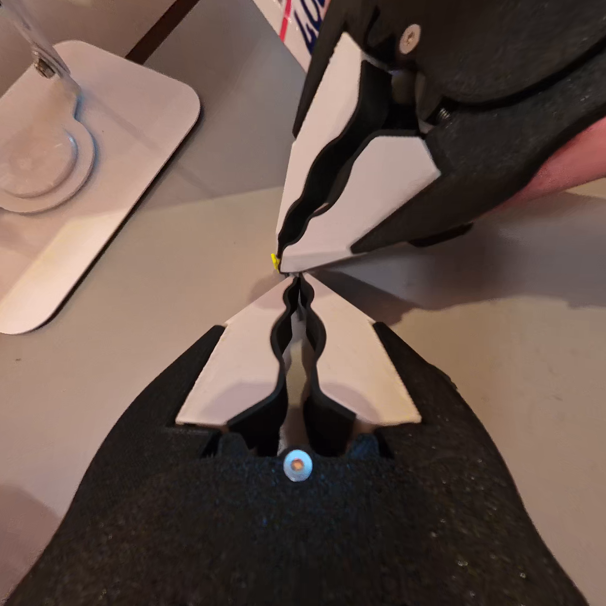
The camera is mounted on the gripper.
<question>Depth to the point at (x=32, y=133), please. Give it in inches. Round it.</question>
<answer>8 in.</answer>
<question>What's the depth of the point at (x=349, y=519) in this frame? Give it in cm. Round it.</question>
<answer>4 cm.</answer>
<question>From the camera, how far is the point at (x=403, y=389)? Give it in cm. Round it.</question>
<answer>7 cm.</answer>
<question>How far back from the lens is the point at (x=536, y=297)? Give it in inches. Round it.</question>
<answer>6 in.</answer>
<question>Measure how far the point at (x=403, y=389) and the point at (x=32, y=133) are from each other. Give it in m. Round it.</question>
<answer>0.31 m.</answer>
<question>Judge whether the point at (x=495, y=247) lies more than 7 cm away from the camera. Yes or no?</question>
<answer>Yes.</answer>
